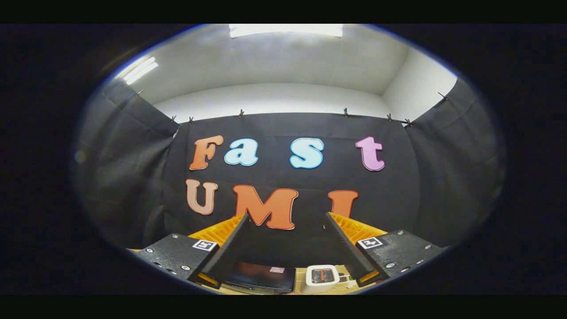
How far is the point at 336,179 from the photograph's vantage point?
85.2 centimetres

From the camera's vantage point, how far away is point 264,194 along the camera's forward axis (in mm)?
834

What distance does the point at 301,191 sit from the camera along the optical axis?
2.736 feet

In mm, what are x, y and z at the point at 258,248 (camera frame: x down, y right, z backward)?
(568, -175, -721)

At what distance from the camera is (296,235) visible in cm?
74.2

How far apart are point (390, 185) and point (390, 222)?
29.2 centimetres

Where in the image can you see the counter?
(301, 277)

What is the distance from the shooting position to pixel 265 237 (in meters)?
0.745

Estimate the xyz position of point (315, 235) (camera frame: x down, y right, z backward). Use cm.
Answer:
(46.2, 16.0, -73.5)

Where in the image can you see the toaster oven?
[261, 277]

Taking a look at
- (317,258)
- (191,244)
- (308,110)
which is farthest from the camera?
(308,110)

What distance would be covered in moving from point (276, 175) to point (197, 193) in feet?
1.967

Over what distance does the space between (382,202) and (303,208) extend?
1.752 ft

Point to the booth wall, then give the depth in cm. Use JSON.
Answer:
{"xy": [288, 177], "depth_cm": 87.0}

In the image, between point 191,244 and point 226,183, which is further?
point 226,183

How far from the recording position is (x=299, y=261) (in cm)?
67.6

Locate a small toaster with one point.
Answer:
(323, 278)

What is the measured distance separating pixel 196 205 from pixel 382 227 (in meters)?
1.291

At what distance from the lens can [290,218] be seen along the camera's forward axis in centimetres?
77.9

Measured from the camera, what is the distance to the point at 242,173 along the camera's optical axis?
0.902 meters

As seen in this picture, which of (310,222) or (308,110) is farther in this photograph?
(308,110)
